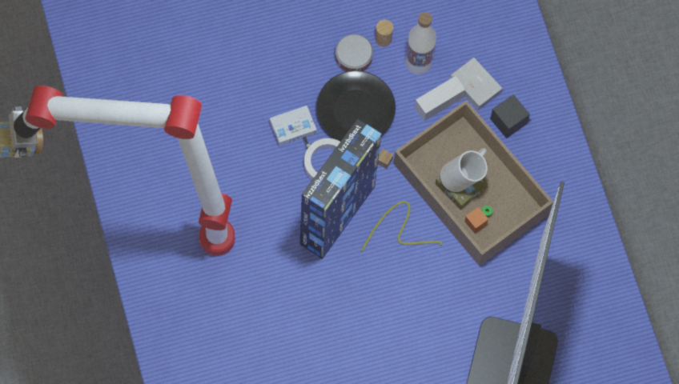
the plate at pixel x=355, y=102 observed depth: 494 centimeters
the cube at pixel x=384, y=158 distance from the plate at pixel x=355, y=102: 16 centimeters
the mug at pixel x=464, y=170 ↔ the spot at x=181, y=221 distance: 63 centimeters
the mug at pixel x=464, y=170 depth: 485 centimeters
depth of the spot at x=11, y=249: 557 centimeters
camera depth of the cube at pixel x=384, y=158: 487 centimeters
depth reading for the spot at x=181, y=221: 483 centimeters
